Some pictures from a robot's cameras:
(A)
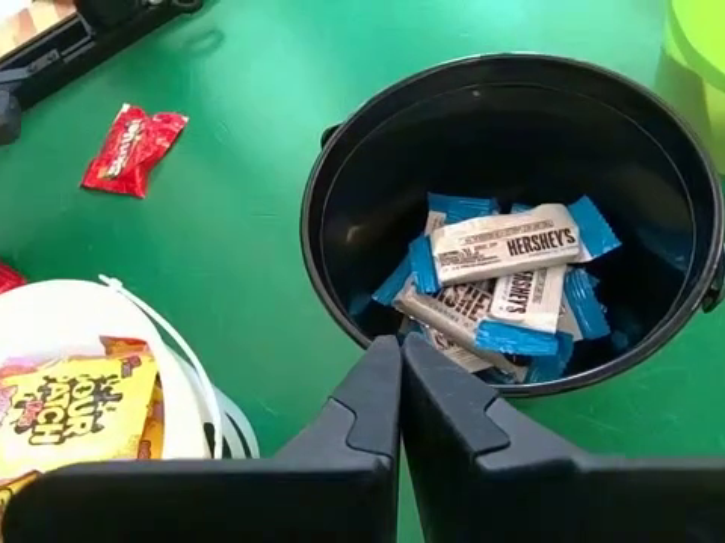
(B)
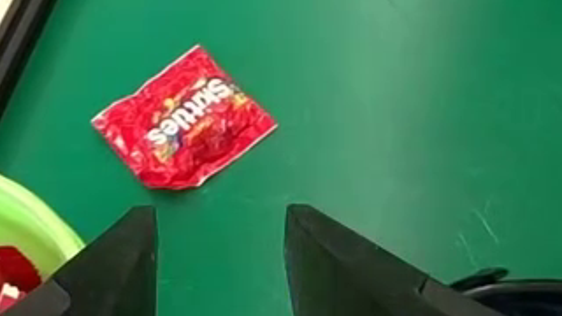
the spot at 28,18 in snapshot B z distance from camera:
337 mm
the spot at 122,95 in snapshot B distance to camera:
337 mm
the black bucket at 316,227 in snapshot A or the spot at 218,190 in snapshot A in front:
the black bucket at 316,227 in snapshot A
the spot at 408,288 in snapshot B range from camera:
76 mm
